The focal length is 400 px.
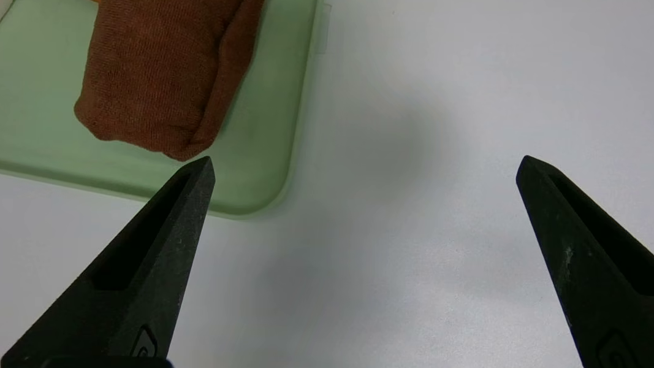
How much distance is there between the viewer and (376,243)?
238 millimetres

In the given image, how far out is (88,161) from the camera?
0.268 m

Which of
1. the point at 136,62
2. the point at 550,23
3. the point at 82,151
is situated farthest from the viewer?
the point at 82,151

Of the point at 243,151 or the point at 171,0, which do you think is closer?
the point at 171,0

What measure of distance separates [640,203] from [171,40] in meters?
0.264

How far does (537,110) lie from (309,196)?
14.1cm

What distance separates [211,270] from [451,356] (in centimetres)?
15.6

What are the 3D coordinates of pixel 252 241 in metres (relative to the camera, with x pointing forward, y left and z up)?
(0.251, 0.047, -0.036)

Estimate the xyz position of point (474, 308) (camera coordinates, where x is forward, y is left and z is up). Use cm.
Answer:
(22.8, -8.5, -7.2)

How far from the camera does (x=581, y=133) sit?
221mm

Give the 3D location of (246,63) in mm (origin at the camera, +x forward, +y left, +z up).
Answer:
(237, 48, 72)

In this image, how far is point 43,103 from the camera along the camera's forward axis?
27.4cm

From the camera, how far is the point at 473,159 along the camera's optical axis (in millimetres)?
230

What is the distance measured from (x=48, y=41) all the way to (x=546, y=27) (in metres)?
0.321

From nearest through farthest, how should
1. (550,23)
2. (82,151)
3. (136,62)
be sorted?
(136,62), (550,23), (82,151)

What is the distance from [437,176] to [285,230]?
0.097 m

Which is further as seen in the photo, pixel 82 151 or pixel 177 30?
pixel 82 151

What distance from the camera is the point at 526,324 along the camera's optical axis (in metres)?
0.224

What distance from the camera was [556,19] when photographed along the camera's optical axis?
224mm

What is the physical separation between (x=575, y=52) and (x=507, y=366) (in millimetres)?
183

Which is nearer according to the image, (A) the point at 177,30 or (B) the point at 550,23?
(A) the point at 177,30

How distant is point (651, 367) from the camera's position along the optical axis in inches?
2.52

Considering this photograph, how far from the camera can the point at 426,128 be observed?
0.235 m
